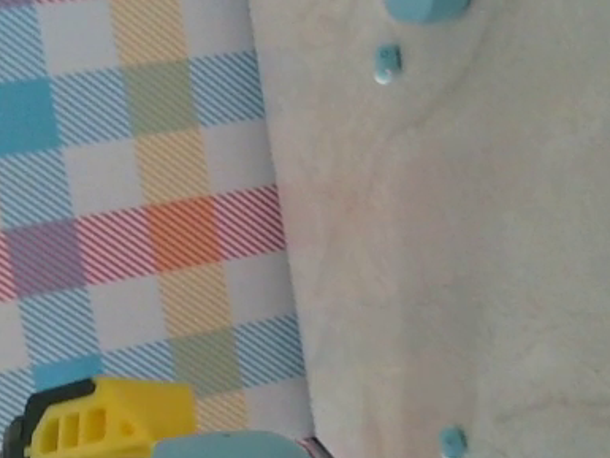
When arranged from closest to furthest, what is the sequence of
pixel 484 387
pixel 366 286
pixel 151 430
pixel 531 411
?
pixel 151 430, pixel 531 411, pixel 484 387, pixel 366 286

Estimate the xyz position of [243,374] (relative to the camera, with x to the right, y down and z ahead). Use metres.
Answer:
(-0.083, 0.195, 0.819)

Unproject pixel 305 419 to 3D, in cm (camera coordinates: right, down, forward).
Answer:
(-0.1, 26.1, 84.6)

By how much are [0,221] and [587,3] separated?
0.675 metres

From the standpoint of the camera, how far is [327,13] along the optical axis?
0.523 metres

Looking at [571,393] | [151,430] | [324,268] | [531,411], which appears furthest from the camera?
[324,268]

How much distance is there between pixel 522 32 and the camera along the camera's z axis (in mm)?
304

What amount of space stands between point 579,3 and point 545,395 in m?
0.187

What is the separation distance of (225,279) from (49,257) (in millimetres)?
225

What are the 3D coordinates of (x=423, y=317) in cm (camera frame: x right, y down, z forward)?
(8.2, 6.3, 44.8)

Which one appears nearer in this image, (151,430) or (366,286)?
(151,430)

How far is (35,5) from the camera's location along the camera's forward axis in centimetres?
73.7

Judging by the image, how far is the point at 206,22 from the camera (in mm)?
797

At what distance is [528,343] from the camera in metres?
0.337

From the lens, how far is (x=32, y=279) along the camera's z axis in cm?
74.0

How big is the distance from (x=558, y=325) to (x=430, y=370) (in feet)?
0.499

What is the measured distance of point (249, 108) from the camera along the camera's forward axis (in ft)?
2.674

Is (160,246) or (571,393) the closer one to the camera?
(571,393)

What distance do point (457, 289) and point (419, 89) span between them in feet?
0.414

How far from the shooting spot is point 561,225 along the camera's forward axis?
0.299 metres

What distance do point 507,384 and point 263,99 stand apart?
489mm

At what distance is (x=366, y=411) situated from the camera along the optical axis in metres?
0.595

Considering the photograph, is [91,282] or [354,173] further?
[91,282]
